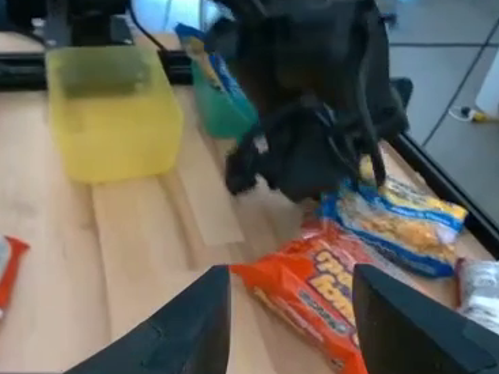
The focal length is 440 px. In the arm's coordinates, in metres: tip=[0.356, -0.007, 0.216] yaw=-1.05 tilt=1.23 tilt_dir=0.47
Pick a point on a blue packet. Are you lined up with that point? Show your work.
Blue packet: pixel (401, 221)
Spot straight below the gripper: below the picture
Offset right in the picture ≈ 0.160 m
Offset up in the picture ≈ 0.253 m
Picture right, in the arm's axes = (cos(yaw), sin(yaw)) = (cos(-1.05), sin(-1.05)) = (0.498, -0.867)
Picture up, in the arm's axes = (-sin(yaw), cos(yaw)) = (0.867, 0.498)
Move = offset right × picture right + offset up × picture up = 0.160 × (0.498, -0.867) + 0.253 × (0.867, 0.498) = (0.299, -0.013) m
Target = tip + move = (0.356, -0.007) + (0.299, -0.013) = (0.655, -0.020) m
Distance to move = √(0.299² + (-0.013)²) = 0.299 m
Lined up (within 0.02 m)? 0.299 ≥ 0.02, so no
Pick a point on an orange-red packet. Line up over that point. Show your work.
Orange-red packet: pixel (320, 291)
Spot straight below the gripper: below the picture
Offset right in the picture ≈ 0.064 m
Offset up in the picture ≈ 0.149 m
Picture right, in the arm's axes = (cos(yaw), sin(yaw)) = (cos(-1.05), sin(-1.05)) = (0.498, -0.867)
Picture up, in the arm's axes = (-sin(yaw), cos(yaw)) = (0.867, 0.498)
Move = offset right × picture right + offset up × picture up = 0.064 × (0.498, -0.867) + 0.149 × (0.867, 0.498) = (0.161, 0.019) m
Target = tip + move = (0.356, -0.007) + (0.161, 0.019) = (0.517, 0.012) m
Distance to move = √(0.161² + 0.019²) = 0.162 m
Lined up already (within 0.02 m)? 0.162 ≥ 0.02, so no
